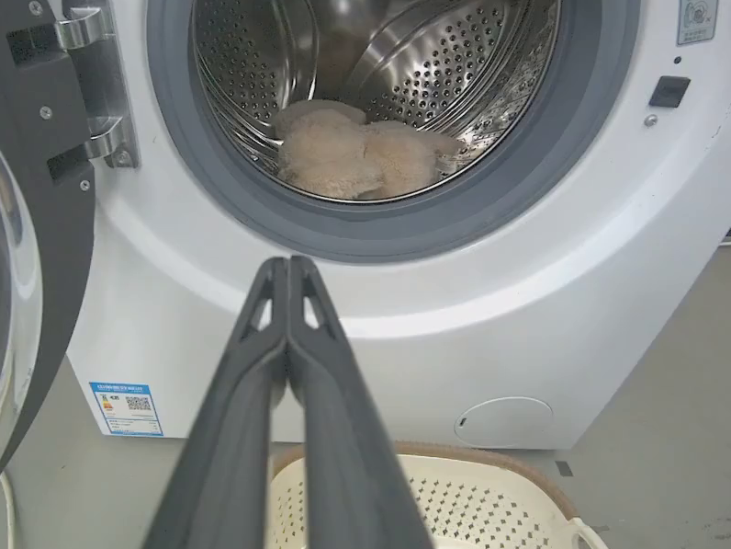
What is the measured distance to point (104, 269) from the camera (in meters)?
0.375

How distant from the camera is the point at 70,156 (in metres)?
0.271

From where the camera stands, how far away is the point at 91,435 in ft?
1.876

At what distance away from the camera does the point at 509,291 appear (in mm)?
452

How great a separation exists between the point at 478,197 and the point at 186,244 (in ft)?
0.878

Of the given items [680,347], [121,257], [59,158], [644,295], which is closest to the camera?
[59,158]

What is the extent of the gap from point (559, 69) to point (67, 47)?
35.4 centimetres

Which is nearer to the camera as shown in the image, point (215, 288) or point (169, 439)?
point (215, 288)

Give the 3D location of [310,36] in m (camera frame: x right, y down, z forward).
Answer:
(-0.079, -0.343, 0.615)

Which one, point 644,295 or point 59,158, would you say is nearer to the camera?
point 59,158

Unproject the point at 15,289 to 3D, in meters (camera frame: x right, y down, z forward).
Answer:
(-0.165, 0.008, 0.189)

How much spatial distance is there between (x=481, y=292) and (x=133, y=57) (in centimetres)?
36.4

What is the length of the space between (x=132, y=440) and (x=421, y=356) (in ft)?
1.327

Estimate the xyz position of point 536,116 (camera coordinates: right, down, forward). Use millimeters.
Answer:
(142, -133, 388)

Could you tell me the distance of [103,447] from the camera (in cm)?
56.4

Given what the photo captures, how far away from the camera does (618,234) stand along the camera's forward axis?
40.7cm

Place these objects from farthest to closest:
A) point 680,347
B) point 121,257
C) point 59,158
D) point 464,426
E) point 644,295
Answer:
point 680,347 > point 464,426 > point 644,295 > point 121,257 > point 59,158

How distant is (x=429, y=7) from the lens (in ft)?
1.996

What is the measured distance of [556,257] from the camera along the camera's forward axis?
433 millimetres

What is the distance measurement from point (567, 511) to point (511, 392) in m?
0.129

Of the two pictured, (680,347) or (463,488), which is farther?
(680,347)

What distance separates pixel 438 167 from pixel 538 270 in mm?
186

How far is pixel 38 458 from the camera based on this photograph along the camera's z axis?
539mm
